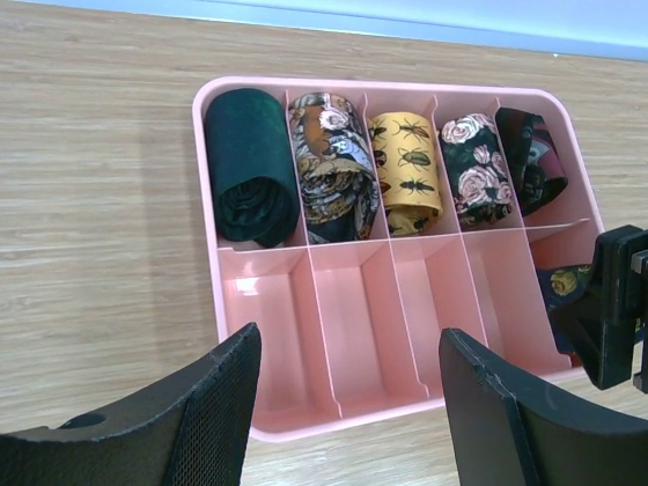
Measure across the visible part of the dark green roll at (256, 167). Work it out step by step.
True span ~ 5.2 cm
Edges: (210, 173), (293, 163)
Span in the image = sqrt((293 - 210)**2 + (173 - 163)**2) = 84 px
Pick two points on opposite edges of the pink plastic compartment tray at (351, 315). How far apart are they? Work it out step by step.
True span ~ 23.6 cm
Edges: (387, 82), (424, 408)
Span in the image = sqrt((424 - 387)**2 + (408 - 82)**2) = 328 px
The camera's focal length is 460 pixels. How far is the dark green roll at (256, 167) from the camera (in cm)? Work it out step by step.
Depth = focal length * true span / span in the image = 460 * 5.2 / 84 = 28.5 cm
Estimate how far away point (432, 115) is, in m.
0.357
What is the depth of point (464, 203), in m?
0.345
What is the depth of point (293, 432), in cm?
25.7
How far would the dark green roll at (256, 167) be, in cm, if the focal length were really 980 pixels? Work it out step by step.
Depth = focal length * true span / span in the image = 980 * 5.2 / 84 = 60.7 cm
